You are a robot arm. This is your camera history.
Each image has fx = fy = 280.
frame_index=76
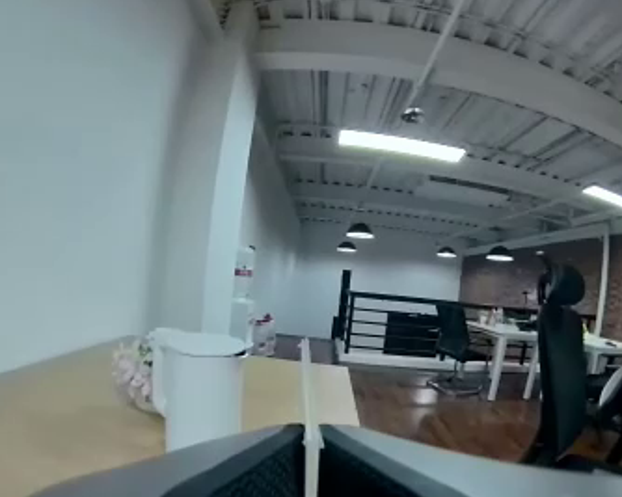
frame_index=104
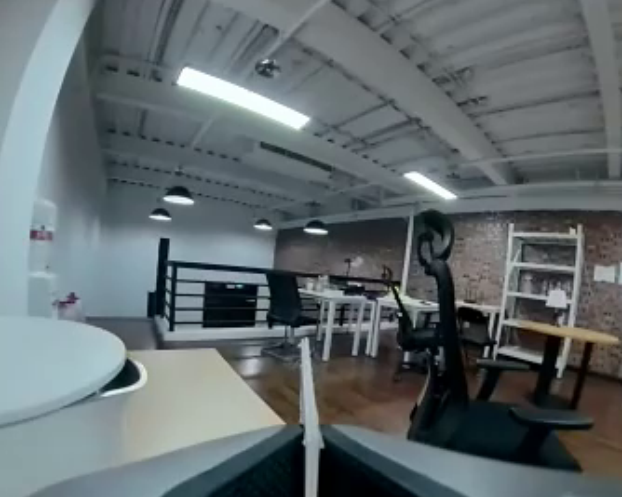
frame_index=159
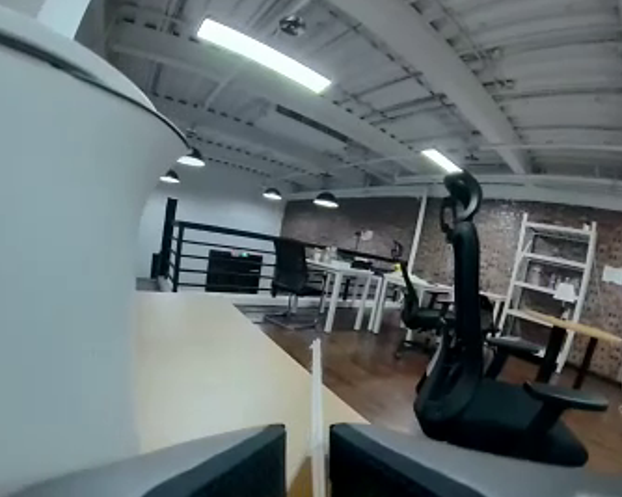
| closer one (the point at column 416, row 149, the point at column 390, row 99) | The point at column 390, row 99 |
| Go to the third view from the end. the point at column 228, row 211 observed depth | 161 cm |
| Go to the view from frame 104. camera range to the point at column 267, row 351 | 298 cm |
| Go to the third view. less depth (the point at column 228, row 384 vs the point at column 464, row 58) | The point at column 228, row 384 |
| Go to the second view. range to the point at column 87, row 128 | 242 cm |
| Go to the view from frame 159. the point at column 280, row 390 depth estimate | 31 cm |
